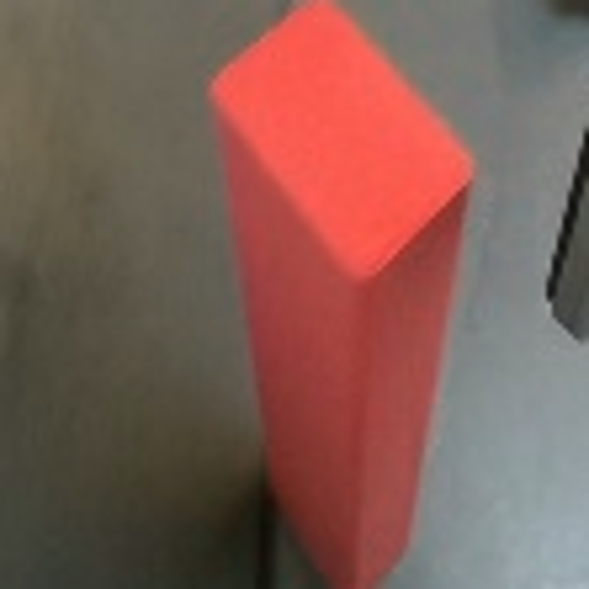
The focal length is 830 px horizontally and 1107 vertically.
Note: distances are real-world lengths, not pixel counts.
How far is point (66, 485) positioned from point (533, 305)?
16.4 centimetres

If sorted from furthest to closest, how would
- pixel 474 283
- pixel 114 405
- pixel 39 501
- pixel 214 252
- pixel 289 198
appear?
pixel 474 283 > pixel 214 252 > pixel 114 405 > pixel 39 501 > pixel 289 198

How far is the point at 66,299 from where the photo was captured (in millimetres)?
230

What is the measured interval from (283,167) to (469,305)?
17.2 cm

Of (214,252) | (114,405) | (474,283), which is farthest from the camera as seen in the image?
(474,283)

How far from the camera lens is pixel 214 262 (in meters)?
0.27

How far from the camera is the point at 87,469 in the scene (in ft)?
0.73

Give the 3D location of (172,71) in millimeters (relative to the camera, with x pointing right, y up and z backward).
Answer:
(-41, 57, -282)

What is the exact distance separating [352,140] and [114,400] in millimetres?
121

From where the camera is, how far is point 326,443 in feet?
0.60

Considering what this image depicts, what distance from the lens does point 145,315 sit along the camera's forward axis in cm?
24.7

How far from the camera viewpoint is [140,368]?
24.1 cm

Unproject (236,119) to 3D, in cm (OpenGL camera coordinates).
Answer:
(-1.0, 2.2, -13.8)

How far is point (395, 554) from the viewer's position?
9.75 inches

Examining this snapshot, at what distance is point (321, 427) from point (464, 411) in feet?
0.36

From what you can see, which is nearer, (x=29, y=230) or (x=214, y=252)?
(x=29, y=230)

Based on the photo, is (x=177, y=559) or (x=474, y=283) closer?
(x=177, y=559)

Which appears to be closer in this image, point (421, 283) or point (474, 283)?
point (421, 283)

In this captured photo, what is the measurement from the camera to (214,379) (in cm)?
26.0

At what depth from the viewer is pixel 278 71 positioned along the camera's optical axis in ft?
0.46

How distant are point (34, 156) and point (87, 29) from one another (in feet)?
0.14

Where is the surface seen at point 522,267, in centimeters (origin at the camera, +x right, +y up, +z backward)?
(8.3, 0.7, -29.6)
